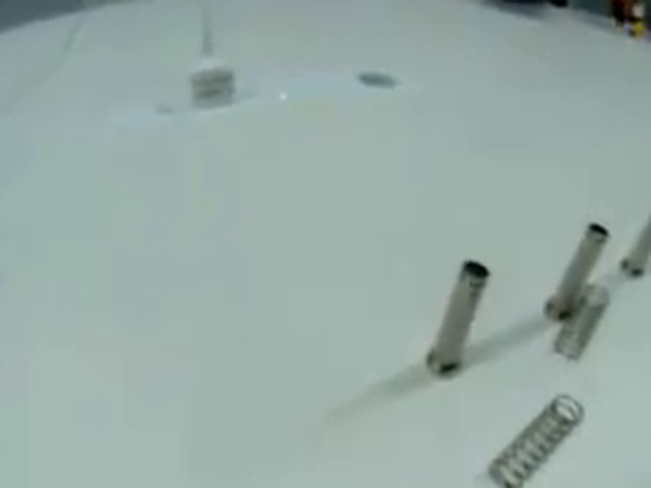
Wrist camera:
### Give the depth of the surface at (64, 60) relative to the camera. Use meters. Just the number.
0.550

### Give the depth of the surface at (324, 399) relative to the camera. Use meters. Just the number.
0.203

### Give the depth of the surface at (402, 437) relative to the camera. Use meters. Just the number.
0.190

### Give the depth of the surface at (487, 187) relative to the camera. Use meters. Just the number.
0.344

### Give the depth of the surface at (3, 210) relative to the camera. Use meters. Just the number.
0.301

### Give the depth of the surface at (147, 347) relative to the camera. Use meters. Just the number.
0.220

